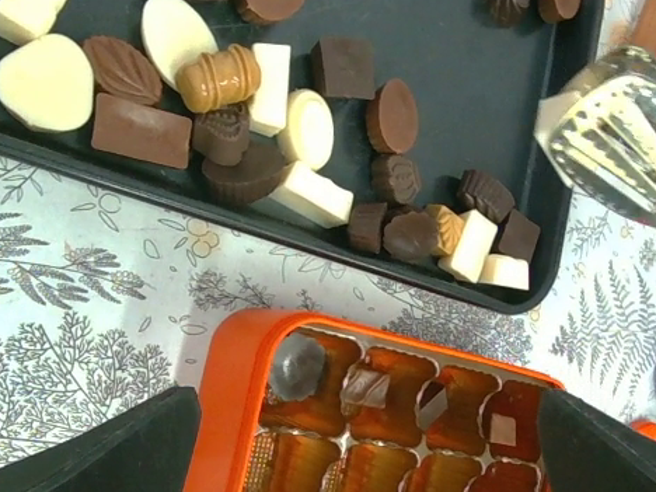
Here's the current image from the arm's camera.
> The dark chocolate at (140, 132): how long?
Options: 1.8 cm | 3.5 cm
3.5 cm
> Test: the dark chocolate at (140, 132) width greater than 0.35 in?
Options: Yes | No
Yes
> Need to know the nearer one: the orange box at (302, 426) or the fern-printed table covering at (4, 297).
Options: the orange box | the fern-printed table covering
the fern-printed table covering
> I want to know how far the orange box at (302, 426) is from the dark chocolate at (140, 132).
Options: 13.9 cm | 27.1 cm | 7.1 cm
13.9 cm
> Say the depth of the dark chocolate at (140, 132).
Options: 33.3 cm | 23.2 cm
23.2 cm
